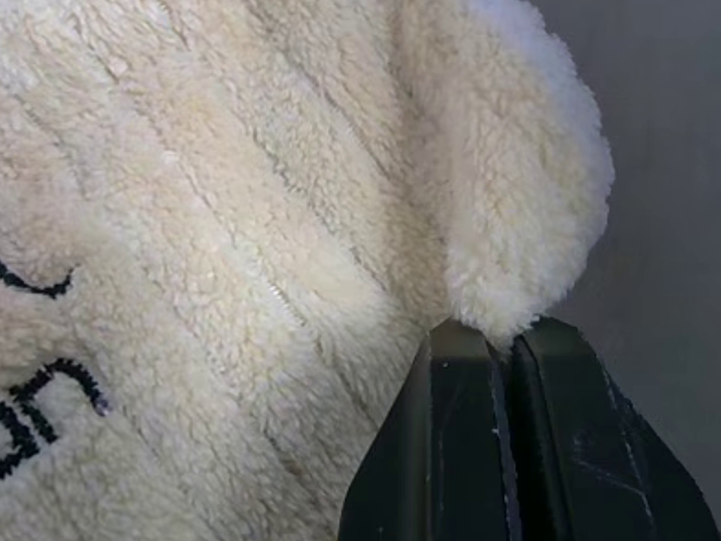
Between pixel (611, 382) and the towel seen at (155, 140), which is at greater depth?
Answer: the towel seen at (155, 140)
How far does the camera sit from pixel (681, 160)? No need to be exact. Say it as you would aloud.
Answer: twelve centimetres
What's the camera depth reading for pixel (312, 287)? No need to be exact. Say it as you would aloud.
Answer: ten centimetres
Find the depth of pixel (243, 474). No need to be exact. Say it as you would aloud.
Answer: nine centimetres
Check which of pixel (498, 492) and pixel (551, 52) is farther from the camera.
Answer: pixel (551, 52)
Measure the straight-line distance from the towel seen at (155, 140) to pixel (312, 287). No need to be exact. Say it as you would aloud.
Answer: three centimetres
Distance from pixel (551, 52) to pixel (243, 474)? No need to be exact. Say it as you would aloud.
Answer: seven centimetres
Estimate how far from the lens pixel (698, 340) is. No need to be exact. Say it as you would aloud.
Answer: eleven centimetres
